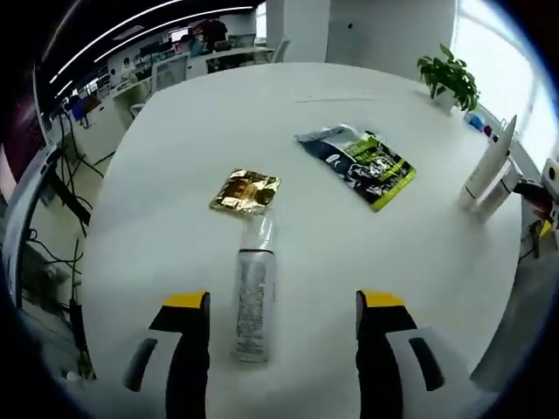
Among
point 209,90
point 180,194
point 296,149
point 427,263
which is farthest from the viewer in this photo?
point 209,90

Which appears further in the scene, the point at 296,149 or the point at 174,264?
the point at 296,149

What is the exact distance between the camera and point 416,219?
180 millimetres

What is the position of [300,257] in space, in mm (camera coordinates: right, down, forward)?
(15, 43, 160)

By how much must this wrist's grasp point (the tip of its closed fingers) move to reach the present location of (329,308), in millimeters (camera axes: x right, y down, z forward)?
(41, 32, 8)

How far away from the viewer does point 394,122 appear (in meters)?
0.331

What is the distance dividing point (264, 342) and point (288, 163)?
0.199 meters

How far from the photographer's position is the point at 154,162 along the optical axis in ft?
0.807

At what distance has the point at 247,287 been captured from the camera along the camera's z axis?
11.7 centimetres

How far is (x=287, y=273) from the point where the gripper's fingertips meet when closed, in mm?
29

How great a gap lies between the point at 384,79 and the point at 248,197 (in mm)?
988

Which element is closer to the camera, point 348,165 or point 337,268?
point 337,268

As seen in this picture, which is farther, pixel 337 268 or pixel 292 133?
pixel 292 133

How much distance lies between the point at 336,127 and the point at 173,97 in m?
0.566

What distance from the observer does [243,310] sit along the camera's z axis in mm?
107

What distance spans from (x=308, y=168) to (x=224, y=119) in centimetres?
21.1

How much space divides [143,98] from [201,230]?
7.202ft

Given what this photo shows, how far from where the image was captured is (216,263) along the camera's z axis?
15.6 centimetres

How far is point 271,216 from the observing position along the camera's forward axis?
0.185 metres

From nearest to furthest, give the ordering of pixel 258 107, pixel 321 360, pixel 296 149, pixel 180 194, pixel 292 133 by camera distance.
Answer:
pixel 321 360
pixel 180 194
pixel 296 149
pixel 292 133
pixel 258 107

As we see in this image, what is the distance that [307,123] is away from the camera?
11.67 inches

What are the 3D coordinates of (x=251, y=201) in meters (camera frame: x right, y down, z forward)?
(-0.034, -0.008, 0.195)

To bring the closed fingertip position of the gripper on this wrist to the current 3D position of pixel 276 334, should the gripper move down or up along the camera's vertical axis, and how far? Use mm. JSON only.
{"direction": "down", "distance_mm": 50}

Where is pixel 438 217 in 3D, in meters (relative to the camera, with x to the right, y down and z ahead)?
(0.205, 0.012, 0.180)

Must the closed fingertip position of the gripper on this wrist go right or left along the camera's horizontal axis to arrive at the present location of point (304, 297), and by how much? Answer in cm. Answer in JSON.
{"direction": "right", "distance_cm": 2.0}

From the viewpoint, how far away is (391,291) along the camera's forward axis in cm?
13.6

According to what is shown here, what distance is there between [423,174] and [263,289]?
0.285 meters
